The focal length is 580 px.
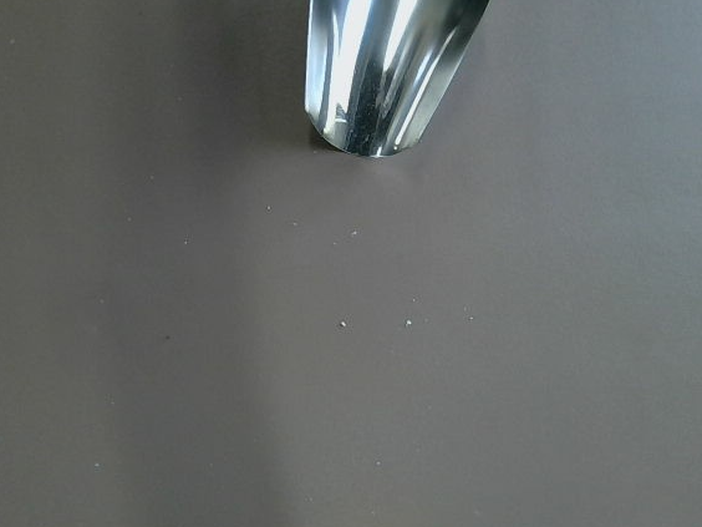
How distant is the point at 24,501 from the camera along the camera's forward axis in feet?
1.12

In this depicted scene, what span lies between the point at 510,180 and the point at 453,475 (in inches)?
7.14

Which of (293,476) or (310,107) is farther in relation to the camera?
(293,476)

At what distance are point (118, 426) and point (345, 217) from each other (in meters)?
0.19

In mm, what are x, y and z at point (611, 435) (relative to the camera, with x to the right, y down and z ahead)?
(158, 104, 354)

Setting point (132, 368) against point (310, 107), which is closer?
point (310, 107)

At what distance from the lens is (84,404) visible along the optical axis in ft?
1.12

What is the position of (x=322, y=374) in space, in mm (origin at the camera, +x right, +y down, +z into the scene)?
(-17, 67, 347)

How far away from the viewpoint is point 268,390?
13.63 inches

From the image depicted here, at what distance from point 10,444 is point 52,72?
0.23m

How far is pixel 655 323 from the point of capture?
1.158 ft

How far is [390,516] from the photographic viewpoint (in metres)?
0.35

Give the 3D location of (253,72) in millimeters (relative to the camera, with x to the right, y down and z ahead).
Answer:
(-58, -114, 341)

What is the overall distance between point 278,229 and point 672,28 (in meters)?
0.27

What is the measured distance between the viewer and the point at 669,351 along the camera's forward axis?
35.4cm

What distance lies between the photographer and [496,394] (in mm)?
351

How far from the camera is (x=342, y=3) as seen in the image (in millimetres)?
312

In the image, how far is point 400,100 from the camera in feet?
1.07

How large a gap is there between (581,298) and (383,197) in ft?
0.44

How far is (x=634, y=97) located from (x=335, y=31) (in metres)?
0.18
